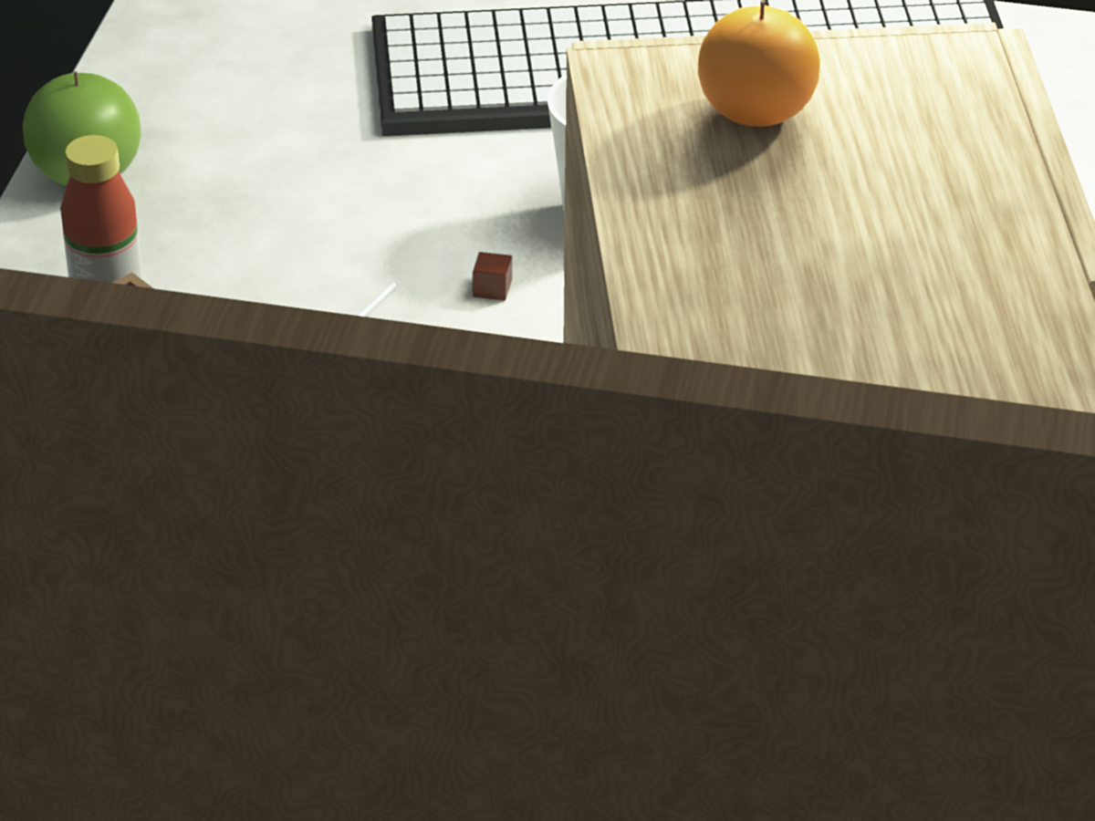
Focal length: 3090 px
Say the depth of the block seen at (492, 275). (Unit: centimeters) Roughly is fine. -> 190 centimetres
Of pixel (599, 326) and the bottle seen at (99, 213), which one is farther from the camera? -> the bottle seen at (99, 213)
How far is the block seen at (492, 275) away from the bottle seen at (99, 213)? (Unit: centimeters) Roughly is fine. -> 25 centimetres
camera to pixel (553, 299) distance pls
(Unit: centimeters) Roughly is fine. -> 191 centimetres
Please tell me whether pixel (837, 142) or pixel (71, 54) is farther from the camera. -> pixel (71, 54)
For this image, determine the depth of pixel (5, 523). (Unit: centimeters) Roughly is fine. -> 103 centimetres
Which is closer to the camera if you compare pixel (750, 150) and pixel (64, 107)? -> pixel (750, 150)
Please determine how far apart pixel (837, 142) and pixel (71, 54) are. (Unit: centimeters) Roughly is fine. -> 222 centimetres
